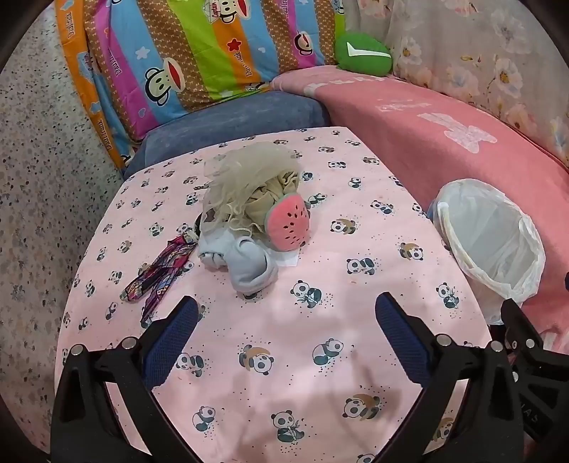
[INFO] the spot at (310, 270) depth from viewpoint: 25.9cm
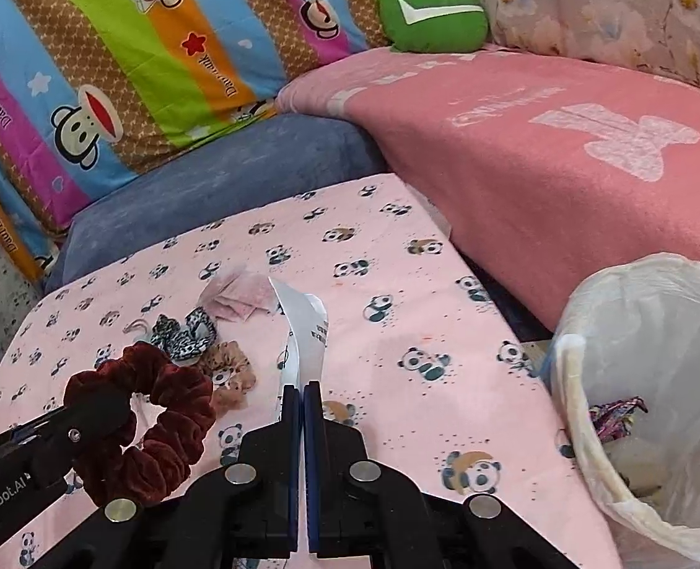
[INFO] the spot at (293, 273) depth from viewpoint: 39.0cm
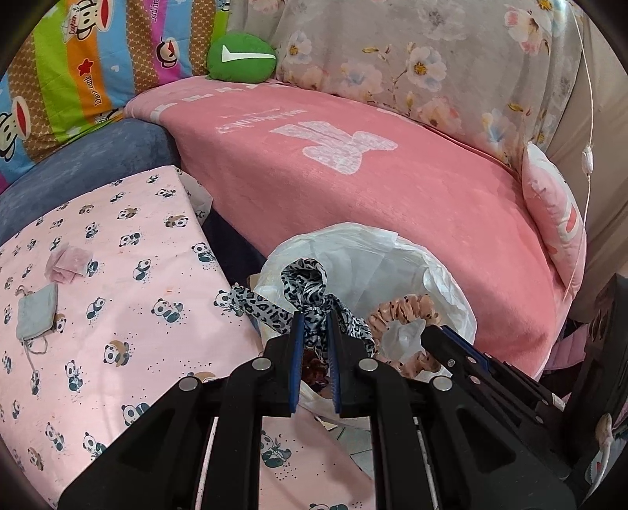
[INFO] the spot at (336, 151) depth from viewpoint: 43.1cm
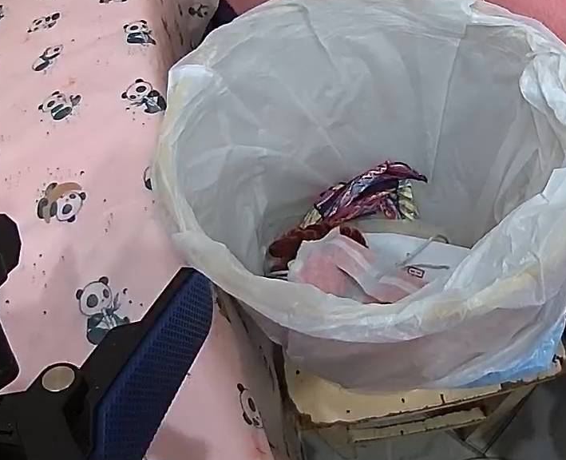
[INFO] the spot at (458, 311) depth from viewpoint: 18.7cm
